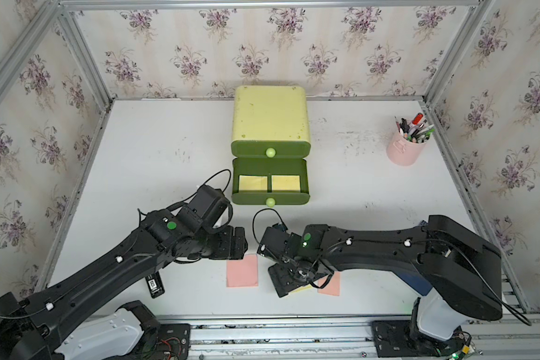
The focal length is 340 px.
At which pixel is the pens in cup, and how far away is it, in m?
(417, 130), 1.015 m
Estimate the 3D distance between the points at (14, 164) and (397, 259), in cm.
85.3
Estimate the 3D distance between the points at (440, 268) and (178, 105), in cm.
99.5
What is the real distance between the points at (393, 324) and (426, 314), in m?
0.192
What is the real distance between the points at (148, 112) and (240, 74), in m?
0.364
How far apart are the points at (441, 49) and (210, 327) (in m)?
1.068
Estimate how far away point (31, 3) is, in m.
0.870
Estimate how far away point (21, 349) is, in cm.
38.2
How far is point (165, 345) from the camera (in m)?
0.738
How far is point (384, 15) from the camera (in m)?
1.038
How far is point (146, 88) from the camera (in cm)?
122.7
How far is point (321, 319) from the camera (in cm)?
78.7
